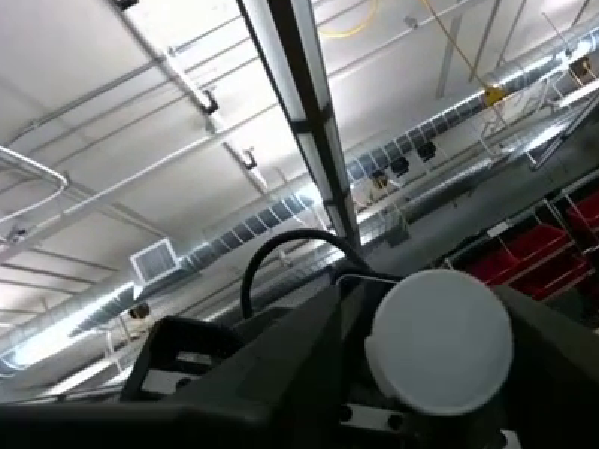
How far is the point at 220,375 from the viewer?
0.222ft

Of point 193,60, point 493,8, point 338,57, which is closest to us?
point 193,60

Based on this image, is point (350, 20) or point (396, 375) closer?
point (396, 375)

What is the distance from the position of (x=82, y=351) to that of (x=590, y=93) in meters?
5.324

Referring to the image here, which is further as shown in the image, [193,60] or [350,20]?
[350,20]

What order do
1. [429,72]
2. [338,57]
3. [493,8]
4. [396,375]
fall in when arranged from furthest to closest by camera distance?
[429,72] > [493,8] > [338,57] > [396,375]

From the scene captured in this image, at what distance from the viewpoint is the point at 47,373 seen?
4.398 metres

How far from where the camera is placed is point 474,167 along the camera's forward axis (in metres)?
4.754

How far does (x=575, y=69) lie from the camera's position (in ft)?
14.459

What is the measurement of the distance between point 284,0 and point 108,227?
2.651 meters

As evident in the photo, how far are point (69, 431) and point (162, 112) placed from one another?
3.089 metres

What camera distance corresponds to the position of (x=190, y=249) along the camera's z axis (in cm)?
395.8

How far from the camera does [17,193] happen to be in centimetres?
297.1

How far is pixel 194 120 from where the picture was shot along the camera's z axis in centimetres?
312.8

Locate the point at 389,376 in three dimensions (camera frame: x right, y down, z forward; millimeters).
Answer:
(17, 29, 90)

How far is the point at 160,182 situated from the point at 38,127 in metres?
0.995

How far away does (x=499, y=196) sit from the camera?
481.5 centimetres

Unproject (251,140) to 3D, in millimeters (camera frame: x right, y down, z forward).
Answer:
(-327, -599, 3531)

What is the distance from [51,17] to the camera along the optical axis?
6.938 ft

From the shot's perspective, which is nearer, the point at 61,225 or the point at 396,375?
the point at 396,375

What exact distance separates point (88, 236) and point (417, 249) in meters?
2.940

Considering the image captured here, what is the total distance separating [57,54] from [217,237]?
1901 millimetres

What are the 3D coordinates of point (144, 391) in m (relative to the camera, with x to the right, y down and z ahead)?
(-0.058, 0.063, 0.192)
